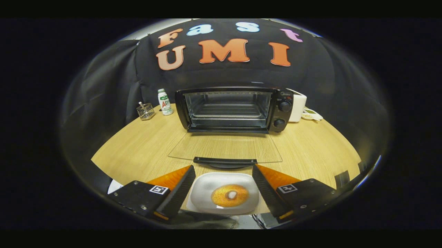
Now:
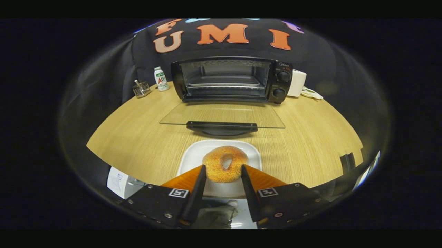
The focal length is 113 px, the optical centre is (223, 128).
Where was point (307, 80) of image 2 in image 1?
[307, 102]
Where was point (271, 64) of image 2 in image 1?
[273, 94]
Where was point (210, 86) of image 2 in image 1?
[213, 119]
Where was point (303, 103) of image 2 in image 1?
[303, 127]
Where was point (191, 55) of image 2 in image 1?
[194, 78]
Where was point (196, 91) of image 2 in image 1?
[200, 122]
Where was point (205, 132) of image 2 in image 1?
[210, 165]
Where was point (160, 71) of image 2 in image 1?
[164, 94]
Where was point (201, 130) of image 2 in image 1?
[206, 164]
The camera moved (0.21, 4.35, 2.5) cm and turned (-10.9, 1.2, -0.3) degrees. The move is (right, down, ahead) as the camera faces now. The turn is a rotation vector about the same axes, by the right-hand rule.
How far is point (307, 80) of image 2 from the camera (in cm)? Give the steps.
Match in image 1: (307, 102)
Lens distortion: too large to triangulate
Estimated depth ≈ 69.0 cm
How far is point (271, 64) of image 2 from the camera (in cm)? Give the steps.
Match in image 1: (273, 94)
Lens distortion: too large to triangulate
Estimated depth ≈ 24.3 cm
